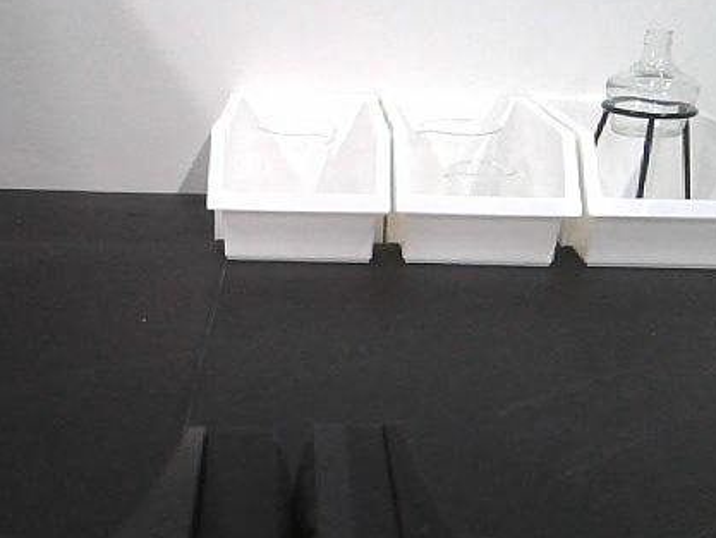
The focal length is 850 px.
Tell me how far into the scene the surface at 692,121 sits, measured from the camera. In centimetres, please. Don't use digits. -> Eighty-five centimetres.
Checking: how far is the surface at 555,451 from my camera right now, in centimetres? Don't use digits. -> Forty-nine centimetres.
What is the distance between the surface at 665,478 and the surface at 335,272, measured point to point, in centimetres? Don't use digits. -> Thirty-three centimetres.
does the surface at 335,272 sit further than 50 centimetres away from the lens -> Yes.
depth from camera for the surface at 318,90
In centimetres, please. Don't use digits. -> Ninety-one centimetres.
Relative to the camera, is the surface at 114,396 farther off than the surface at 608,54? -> No.
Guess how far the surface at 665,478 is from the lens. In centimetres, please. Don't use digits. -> Forty-seven centimetres.
